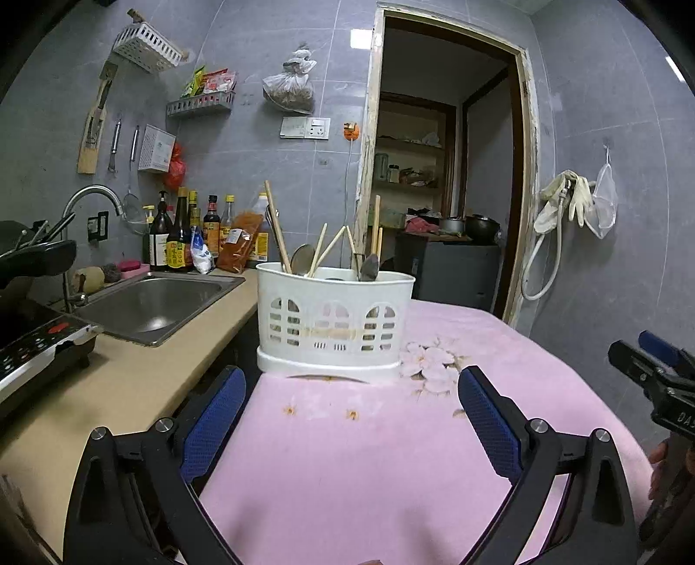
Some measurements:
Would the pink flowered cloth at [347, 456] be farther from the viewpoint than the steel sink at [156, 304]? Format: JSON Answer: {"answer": false}
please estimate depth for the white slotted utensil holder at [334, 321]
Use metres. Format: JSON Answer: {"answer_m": 0.286}
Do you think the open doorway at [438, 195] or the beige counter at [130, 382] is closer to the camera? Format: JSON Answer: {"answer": "beige counter"}
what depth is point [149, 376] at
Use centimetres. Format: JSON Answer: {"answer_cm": 24.0}
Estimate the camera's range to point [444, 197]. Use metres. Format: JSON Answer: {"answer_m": 2.019}
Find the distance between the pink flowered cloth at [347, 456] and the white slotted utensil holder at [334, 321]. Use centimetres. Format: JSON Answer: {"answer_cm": 14.1}
